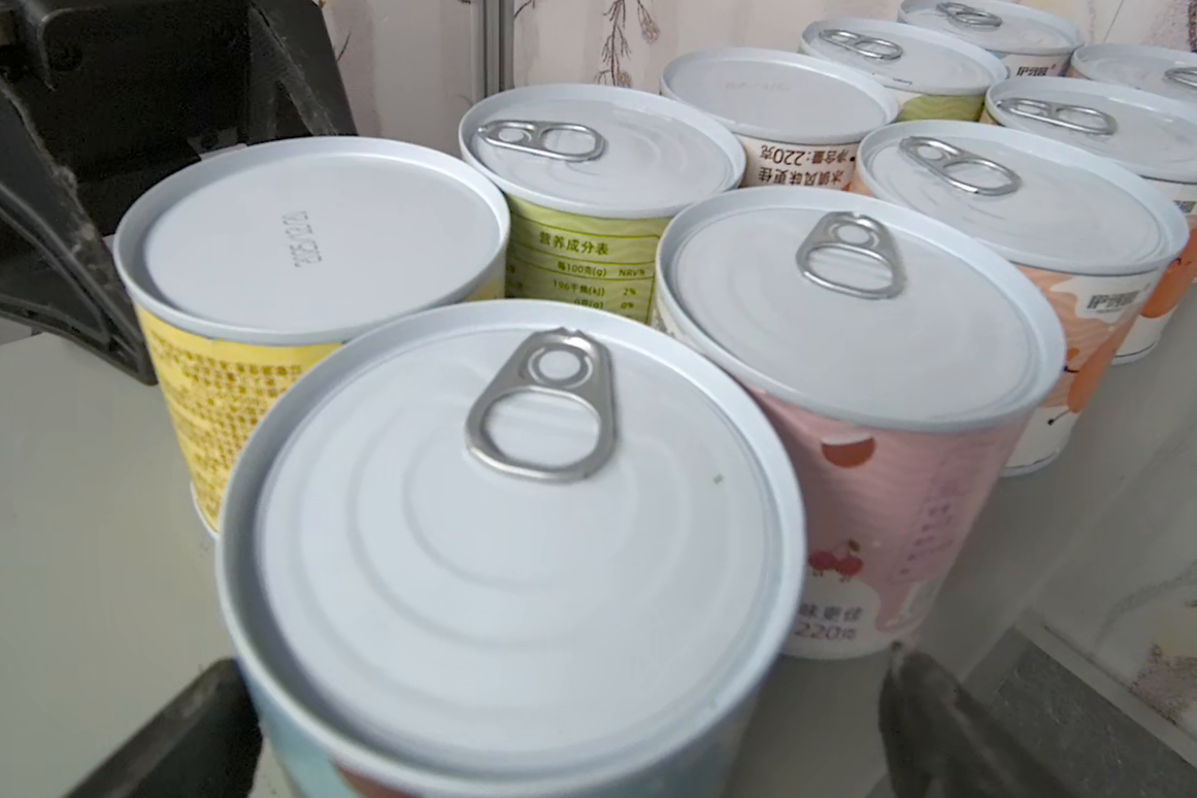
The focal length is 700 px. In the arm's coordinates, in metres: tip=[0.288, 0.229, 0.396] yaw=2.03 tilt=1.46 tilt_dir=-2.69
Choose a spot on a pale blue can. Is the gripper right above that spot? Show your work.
Pale blue can: at (517, 543)
Spot straight below the gripper: (560, 700)
Error right in the image: about -0.007 m
Error up in the image: about 0.007 m
Image right, in the arm's axes = (cos(yaw), sin(yaw)) = (cos(2.03), sin(2.03)) = (-0.443, 0.896)
Image up, in the arm's axes = (-sin(yaw), cos(yaw)) = (-0.896, -0.443)
Move = error right * image right + error up * image up = -0.007 * (-0.443, 0.896) + 0.007 * (-0.896, -0.443) = (-0.003, -0.009) m
Target = tip + move = (0.288, 0.229) + (-0.003, -0.009) = (0.285, 0.220) m
Distance to move = sqrt((-0.003)^2 + (-0.009)^2) = 0.009 m
Lined up (within 0.02 m)? 0.009 < 0.02, so yes
